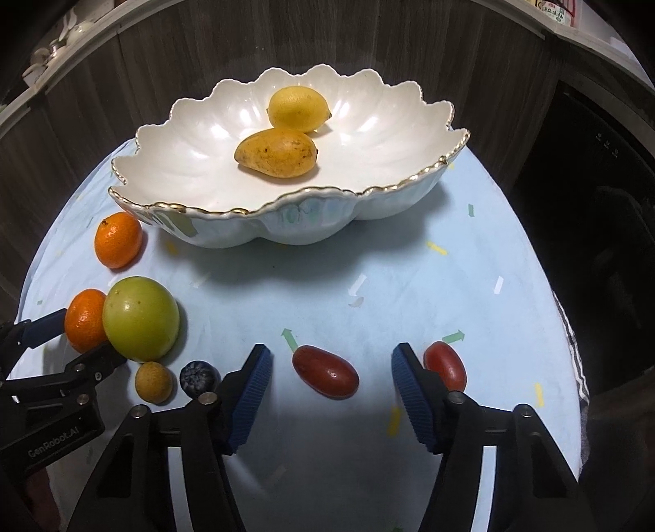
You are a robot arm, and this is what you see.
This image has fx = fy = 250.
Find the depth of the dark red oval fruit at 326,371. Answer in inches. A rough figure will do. 4 inches
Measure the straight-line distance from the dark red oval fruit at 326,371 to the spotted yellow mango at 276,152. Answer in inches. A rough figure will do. 6 inches
